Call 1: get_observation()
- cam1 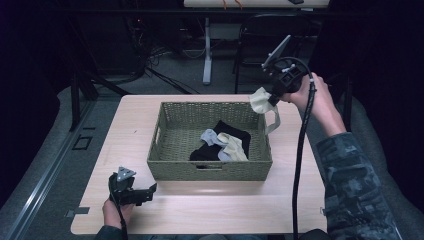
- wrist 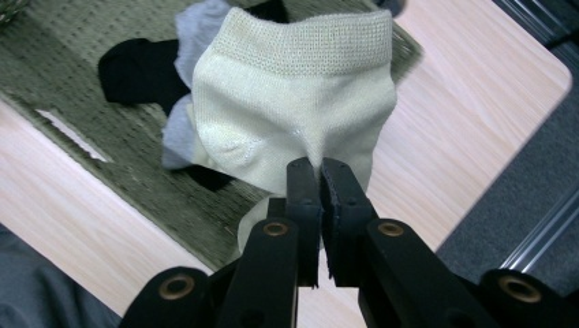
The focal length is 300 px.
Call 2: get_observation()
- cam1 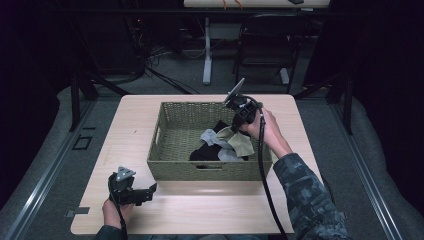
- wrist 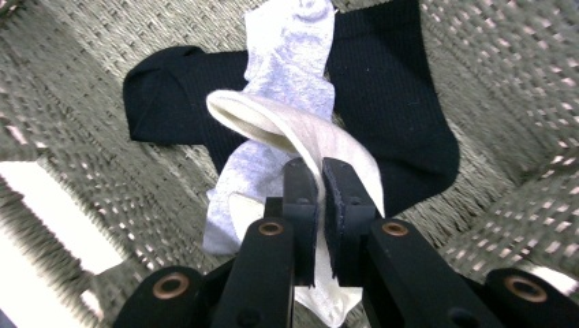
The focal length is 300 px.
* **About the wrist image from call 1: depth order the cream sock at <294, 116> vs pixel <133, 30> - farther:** pixel <133, 30>
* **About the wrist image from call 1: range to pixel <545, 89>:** 37.1 cm
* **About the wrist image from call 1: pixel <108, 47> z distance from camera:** 35.3 cm
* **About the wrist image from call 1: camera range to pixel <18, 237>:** 36.6 cm
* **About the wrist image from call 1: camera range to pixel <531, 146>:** 101.5 cm
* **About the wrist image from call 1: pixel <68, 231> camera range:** 36.2 cm
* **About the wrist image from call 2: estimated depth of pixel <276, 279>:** 5.7 cm
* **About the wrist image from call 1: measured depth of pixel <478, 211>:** 102.0 cm
